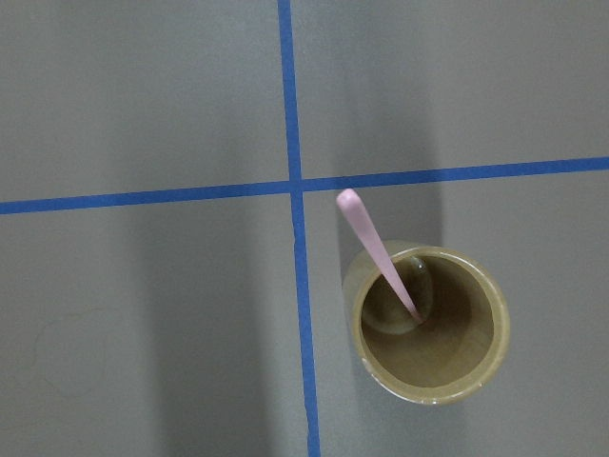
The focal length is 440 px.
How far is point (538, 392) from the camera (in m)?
0.351
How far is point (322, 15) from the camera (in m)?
0.353
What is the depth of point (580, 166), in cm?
34.6
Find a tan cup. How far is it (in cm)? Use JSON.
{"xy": [434, 362], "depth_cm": 26.9}
